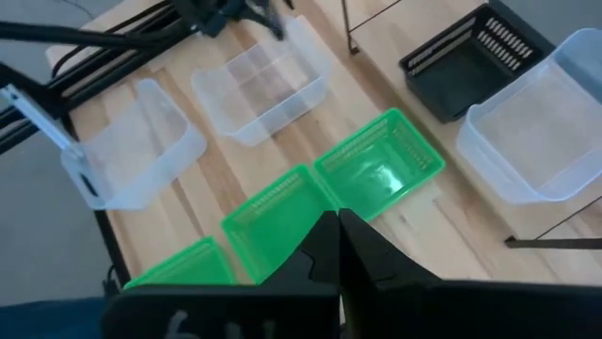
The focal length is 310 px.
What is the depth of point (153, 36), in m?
0.593
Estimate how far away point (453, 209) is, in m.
0.448
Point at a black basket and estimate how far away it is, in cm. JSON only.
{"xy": [465, 65], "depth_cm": 45.9}
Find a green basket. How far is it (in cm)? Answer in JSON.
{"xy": [383, 161], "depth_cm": 48.4}
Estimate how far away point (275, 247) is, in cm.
47.6
